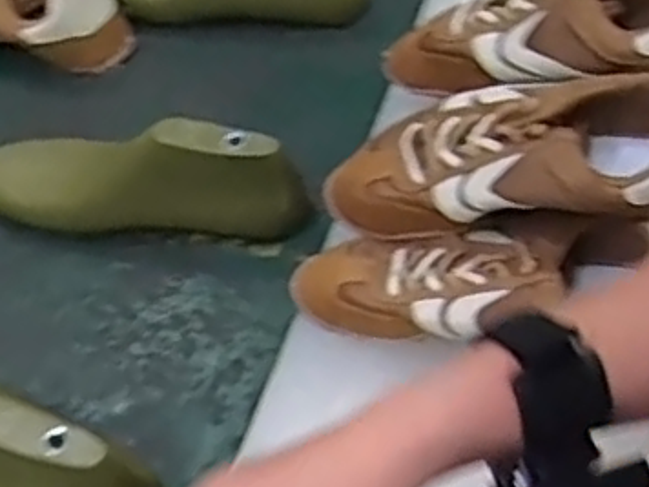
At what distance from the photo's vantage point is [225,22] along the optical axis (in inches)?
36.98

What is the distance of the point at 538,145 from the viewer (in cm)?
57.8

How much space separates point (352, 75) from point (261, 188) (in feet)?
0.689

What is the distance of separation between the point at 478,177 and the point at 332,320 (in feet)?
0.429

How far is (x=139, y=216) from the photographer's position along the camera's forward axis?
0.776 m

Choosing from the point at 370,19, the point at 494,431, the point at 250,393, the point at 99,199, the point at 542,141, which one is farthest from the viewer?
the point at 370,19

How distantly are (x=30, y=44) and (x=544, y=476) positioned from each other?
26.24 inches

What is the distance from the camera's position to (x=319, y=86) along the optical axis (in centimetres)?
92.7

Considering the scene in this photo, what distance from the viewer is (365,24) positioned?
912 millimetres

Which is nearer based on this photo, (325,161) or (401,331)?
(401,331)

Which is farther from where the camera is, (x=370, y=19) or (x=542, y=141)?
(x=370, y=19)

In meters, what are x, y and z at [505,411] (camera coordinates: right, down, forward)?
(0.064, 0.060, 0.360)

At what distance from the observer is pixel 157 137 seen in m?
0.729

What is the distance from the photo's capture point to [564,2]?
649mm

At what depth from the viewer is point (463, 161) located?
610 mm

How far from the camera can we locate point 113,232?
0.791 meters

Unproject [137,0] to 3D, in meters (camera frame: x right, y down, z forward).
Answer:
(-0.166, -0.217, 0.944)

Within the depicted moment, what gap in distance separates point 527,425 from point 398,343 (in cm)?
27.2

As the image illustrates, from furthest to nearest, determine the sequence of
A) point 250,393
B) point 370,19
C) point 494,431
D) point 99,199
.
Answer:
point 370,19, point 99,199, point 250,393, point 494,431

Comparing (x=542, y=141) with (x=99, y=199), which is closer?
(x=542, y=141)

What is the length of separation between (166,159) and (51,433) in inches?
8.54

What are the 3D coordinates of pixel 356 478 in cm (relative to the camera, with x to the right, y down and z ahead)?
(1.1, 7.9, 34.7)

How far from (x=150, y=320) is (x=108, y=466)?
5.94 inches
